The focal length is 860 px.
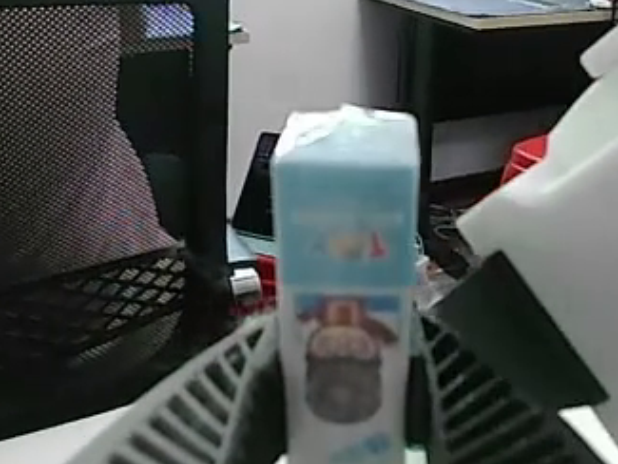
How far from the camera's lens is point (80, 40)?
639 mm

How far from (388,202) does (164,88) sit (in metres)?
0.590

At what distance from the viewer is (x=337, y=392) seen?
0.117 metres

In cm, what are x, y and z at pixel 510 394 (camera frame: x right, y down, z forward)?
(2.5, 2.0, 10.7)

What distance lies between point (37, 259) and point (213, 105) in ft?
0.661

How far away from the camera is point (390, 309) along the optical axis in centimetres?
11.1

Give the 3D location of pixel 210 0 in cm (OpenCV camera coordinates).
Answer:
(-7.2, -16.8, 62.0)

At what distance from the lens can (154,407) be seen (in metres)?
0.104

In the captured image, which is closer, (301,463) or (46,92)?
(301,463)

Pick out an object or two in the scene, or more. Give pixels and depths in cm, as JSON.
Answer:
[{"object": "small pale-blue rectangular eraser", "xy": [347, 223], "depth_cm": 10.6}]

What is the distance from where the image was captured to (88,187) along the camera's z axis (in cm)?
72.0

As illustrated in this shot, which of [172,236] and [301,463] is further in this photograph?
[172,236]

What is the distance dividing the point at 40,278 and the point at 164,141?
0.152 meters

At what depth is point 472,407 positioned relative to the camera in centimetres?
10.5

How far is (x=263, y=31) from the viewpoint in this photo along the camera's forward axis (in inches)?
87.79

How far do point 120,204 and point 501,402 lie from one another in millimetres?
661

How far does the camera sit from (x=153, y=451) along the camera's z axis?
9.8 centimetres

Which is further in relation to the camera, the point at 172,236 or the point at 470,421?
the point at 172,236
